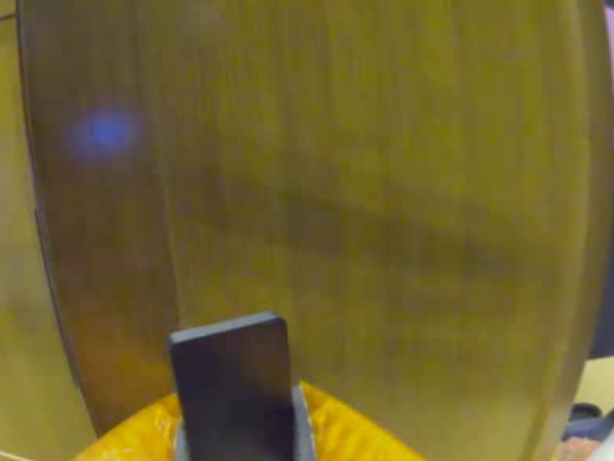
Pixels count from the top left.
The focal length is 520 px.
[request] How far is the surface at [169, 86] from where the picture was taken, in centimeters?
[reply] 14.4 cm
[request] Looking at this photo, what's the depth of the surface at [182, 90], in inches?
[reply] 5.8 in
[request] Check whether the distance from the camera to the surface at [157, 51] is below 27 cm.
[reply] yes
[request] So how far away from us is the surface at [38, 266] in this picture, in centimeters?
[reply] 32.0 cm
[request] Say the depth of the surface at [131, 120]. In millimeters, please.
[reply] 142 mm
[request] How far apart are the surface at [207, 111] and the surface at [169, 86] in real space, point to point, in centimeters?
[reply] 1.5 cm
